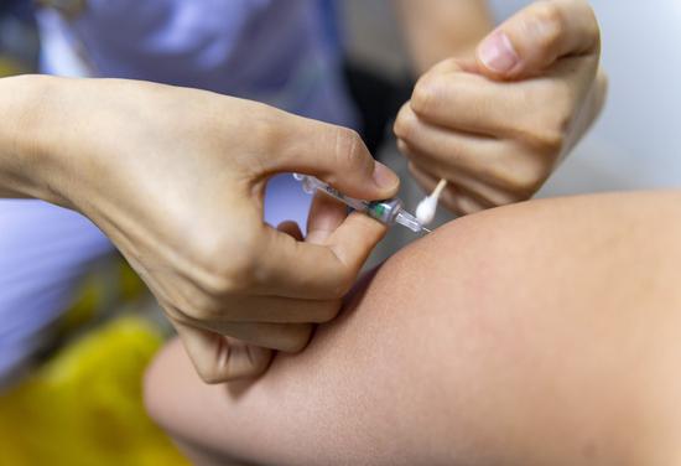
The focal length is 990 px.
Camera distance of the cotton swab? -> 438 mm
